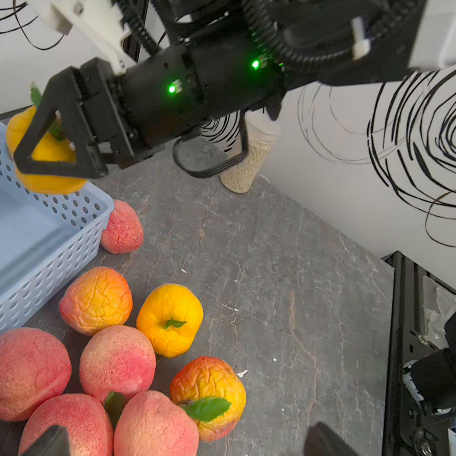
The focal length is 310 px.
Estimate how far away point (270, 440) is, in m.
0.336
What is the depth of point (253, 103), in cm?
22.5
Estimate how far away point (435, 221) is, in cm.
60.3
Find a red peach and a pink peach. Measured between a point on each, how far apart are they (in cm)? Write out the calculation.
Red peach: pixel (25, 361), depth ≈ 24.1 cm
Pink peach: pixel (116, 364), depth ≈ 26.1 cm
Gap in the image plane ≈ 6.8 cm
Depth gap = 26.1 - 24.1 = 2.0 cm
Distance = √(gap in the image plane² + depth gap²) = √(6.8² + 2.0²) = 7.1 cm
